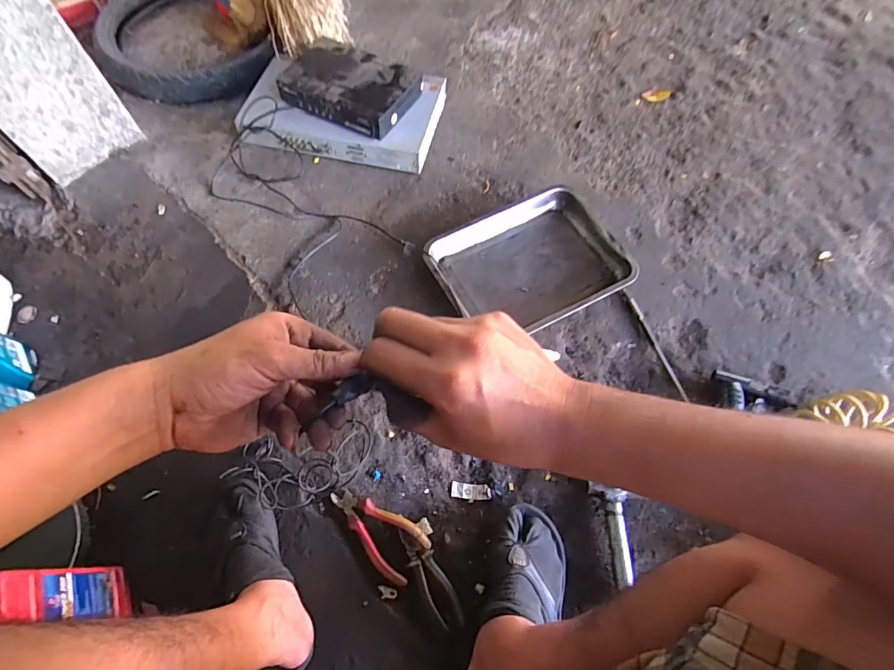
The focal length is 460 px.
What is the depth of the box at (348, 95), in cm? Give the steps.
Opposite edges: (289, 64), (408, 109)
Actual size across the line of sight: about 27.9 cm
Apparent size = sqrt((408 - 289)^2 + (109 - 64)^2) = 127 px
Distance = focal length * actual size / apparent size = 460 * 27.9 / 127 = 101.1 cm
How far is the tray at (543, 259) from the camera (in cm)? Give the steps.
Opposite edges: (450, 301), (603, 228)
Actual size across the line of sight: about 33.5 cm
Apparent size = sqrt((603 - 450)^2 + (301 - 228)^2) = 170 px
Distance = focal length * actual size / apparent size = 460 * 33.5 / 170 = 90.6 cm
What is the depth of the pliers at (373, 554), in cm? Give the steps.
Opposite edges: (336, 492), (423, 553)
Actual size across the line of sight: about 16.6 cm
Apparent size = sqrt((423 - 336)^2 + (553 - 492)^2) = 106 px
Distance = focal length * actual size / apparent size = 460 * 16.6 / 106 = 72.0 cm
